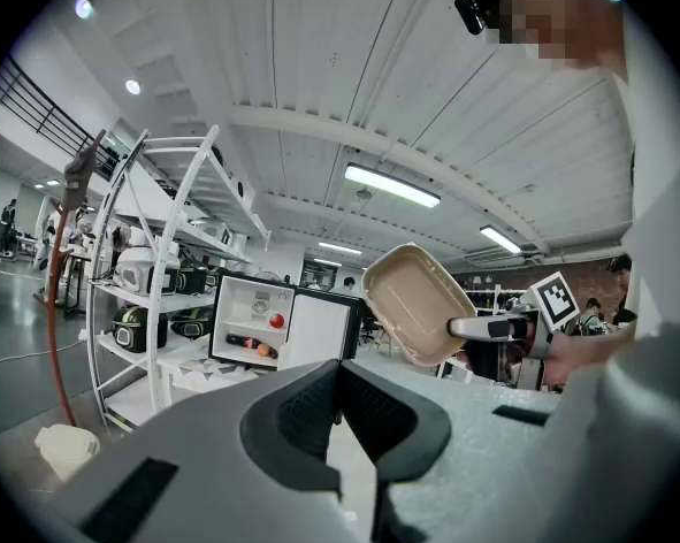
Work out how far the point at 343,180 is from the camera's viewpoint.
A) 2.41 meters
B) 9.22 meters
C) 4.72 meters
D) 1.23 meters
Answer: A
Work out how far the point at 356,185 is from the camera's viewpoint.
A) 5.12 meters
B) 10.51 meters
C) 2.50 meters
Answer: C
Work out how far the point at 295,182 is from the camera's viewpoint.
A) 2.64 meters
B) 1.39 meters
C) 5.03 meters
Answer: A
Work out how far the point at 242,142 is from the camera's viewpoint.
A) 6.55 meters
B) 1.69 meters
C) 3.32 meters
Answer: B
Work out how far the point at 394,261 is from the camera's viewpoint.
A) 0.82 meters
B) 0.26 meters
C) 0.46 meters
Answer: B
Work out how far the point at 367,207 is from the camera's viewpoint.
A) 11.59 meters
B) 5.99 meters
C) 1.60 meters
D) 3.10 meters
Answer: D
